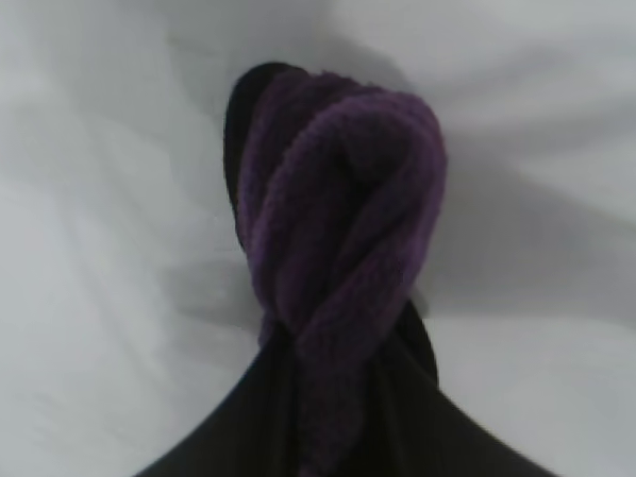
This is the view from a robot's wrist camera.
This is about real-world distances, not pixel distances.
How far do you reckon pixel (633, 253) is from pixel (141, 314)?
5.4 in
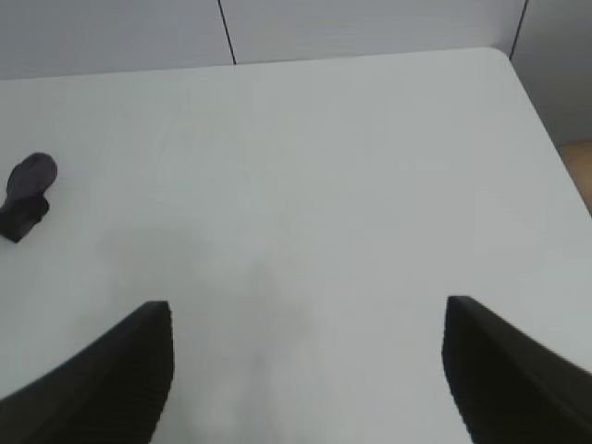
How far do you reckon pixel (149, 138) is from pixel (77, 307)?
9.4 in
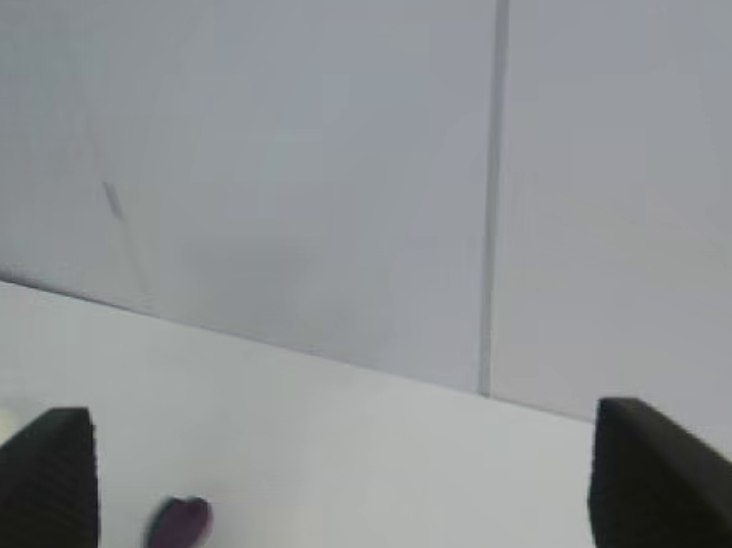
How far do you reckon pixel (14, 162) is from pixel (179, 277)?
8.4 in
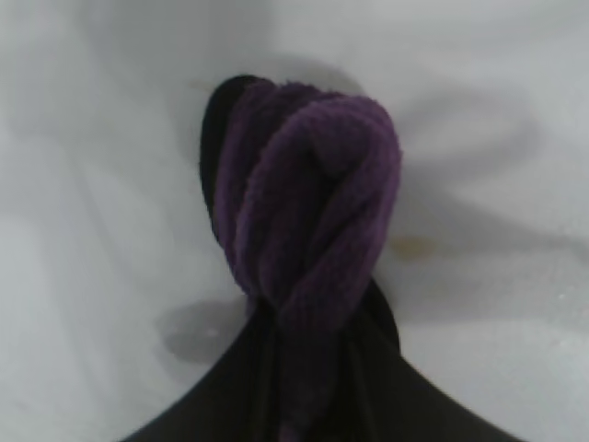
How far do you reckon pixel (377, 172) is from pixel (412, 40)?
1.6 in
